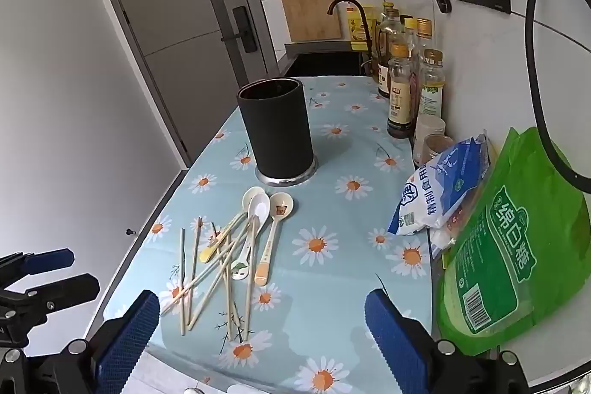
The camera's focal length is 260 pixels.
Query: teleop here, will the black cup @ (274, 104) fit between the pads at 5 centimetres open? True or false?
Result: False
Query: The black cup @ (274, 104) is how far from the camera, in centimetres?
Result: Its depth is about 35.4 centimetres.
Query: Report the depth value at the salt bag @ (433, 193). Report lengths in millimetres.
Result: Its depth is about 305 millimetres.
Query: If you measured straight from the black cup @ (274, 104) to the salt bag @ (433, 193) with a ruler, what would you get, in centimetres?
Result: They're about 25.9 centimetres apart.
